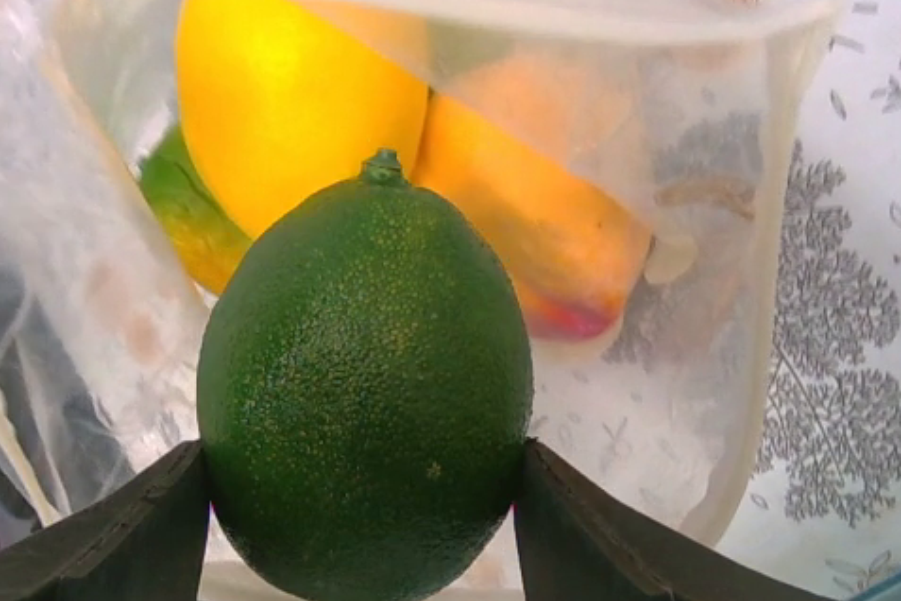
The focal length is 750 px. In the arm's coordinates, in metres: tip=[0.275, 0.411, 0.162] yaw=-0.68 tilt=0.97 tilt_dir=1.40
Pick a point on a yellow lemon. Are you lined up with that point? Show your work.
Yellow lemon: pixel (288, 103)
Going straight down, the gripper lands at: (363, 457)
Offset right in the image ≈ -0.031 m
Offset up in the image ≈ 0.078 m
Image right, in the arm's axes = (cos(yaw), sin(yaw)) = (cos(-0.68), sin(-0.68)) = (0.778, -0.629)
Image up, in the arm's axes = (-sin(yaw), cos(yaw)) = (0.629, 0.778)
Move = offset right · image right + offset up · image up = -0.031 · (0.778, -0.629) + 0.078 · (0.629, 0.778) = (0.025, 0.080) m
Target = tip + move = (0.275, 0.411) + (0.025, 0.080) = (0.300, 0.491) m
Length of the move = √(0.025² + 0.080²) = 0.084 m
Lined up (within 0.02 m)? 0.084 ≥ 0.02, so no
